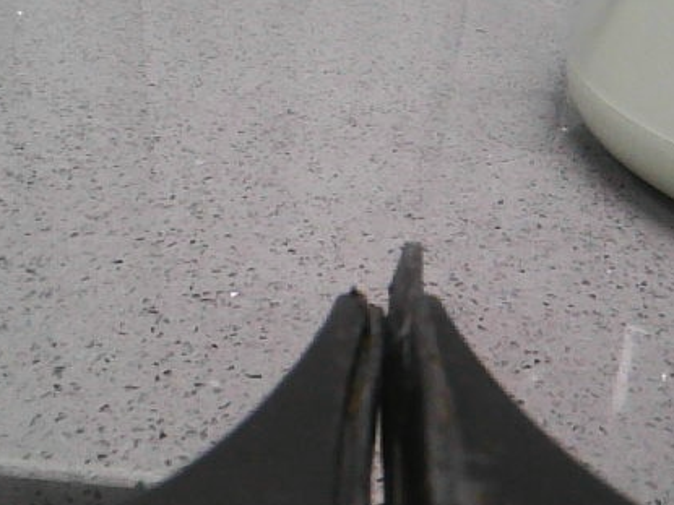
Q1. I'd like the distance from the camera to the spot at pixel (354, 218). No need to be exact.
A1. 29 cm

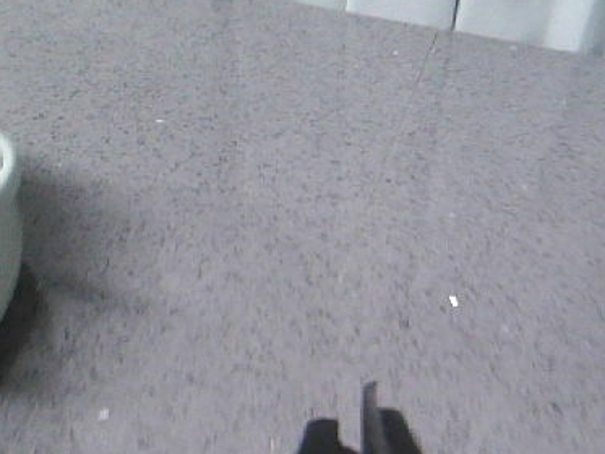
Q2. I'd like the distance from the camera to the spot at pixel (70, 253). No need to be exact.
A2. 45 cm

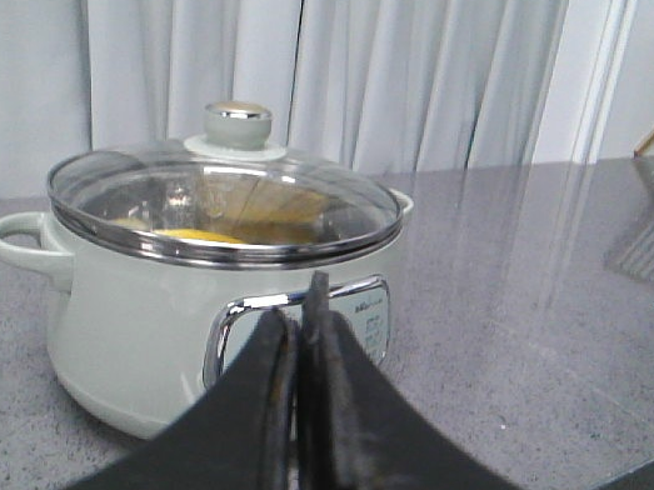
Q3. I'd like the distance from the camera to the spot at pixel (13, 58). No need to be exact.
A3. 70 cm

